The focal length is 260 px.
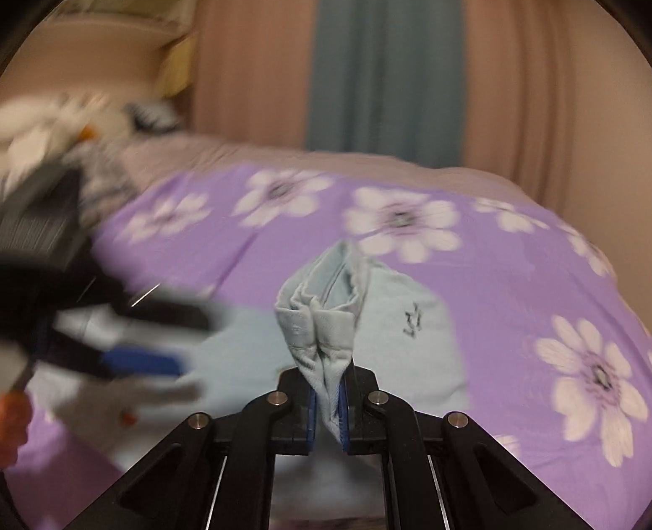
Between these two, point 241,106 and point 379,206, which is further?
point 241,106

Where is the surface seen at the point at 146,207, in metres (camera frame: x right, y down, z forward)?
(-0.492, -0.166, 0.575)

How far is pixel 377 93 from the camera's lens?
1084mm

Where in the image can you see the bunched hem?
(321, 322)

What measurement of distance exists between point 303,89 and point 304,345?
4.813 ft

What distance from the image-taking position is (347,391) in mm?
80

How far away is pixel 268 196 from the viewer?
0.592 m

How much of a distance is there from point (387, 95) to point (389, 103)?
0.146 feet

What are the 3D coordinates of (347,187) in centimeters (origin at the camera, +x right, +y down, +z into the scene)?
(4.7, -17.6, 56.6)

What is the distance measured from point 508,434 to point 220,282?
1.139ft

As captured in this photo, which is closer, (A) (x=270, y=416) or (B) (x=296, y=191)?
(A) (x=270, y=416)

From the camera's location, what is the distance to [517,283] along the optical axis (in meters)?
0.338

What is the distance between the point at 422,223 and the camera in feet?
1.608

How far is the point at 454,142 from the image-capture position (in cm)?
112.0

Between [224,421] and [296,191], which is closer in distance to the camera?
[224,421]

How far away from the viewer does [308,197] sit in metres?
0.568

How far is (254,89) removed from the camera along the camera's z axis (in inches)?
47.19

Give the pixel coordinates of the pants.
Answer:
[405,343]

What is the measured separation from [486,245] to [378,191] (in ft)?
0.850
